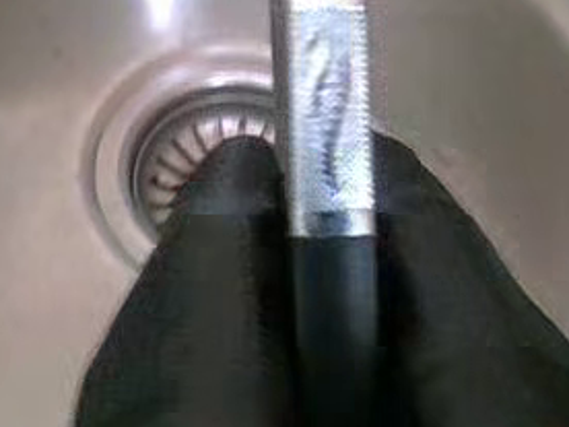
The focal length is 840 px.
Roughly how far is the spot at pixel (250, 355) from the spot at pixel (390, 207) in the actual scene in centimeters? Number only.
2.2
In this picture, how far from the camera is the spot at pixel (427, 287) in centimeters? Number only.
7.1
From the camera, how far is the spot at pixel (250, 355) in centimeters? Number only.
6.4
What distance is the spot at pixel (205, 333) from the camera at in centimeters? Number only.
6.5
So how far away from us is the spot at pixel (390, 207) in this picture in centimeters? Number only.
7.9
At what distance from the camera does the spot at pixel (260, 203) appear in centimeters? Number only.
7.8
